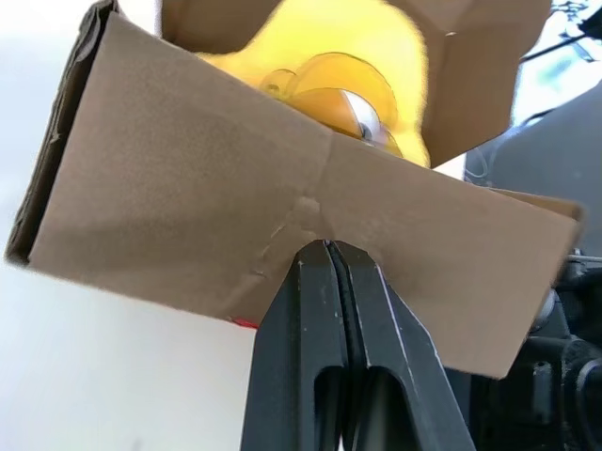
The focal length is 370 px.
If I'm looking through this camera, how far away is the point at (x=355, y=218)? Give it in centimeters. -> 10.0 cm.
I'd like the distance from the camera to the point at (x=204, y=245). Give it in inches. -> The point at (x=204, y=245) sits about 3.7 in away.
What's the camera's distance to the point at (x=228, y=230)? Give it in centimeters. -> It's roughly 9.4 cm from the lens.
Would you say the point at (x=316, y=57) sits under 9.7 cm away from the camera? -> nope
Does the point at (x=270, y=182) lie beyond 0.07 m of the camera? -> yep
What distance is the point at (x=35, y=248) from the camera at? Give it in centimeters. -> Estimated at 8.4 cm.
